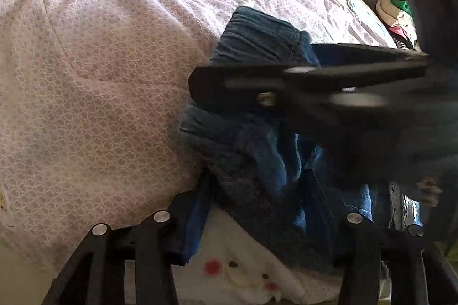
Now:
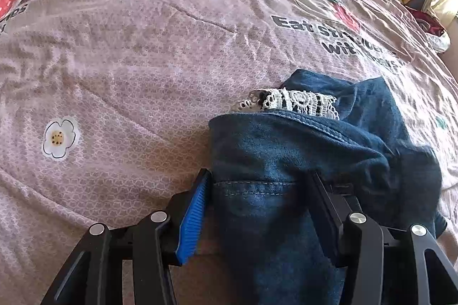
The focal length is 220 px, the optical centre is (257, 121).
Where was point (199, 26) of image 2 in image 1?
hidden
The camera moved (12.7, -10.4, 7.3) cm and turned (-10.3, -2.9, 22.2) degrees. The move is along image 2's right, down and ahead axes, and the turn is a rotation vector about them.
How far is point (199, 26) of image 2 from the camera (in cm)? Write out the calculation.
Same point in image 1: hidden, so can't triangulate
Estimated depth ≈ 18.7 cm
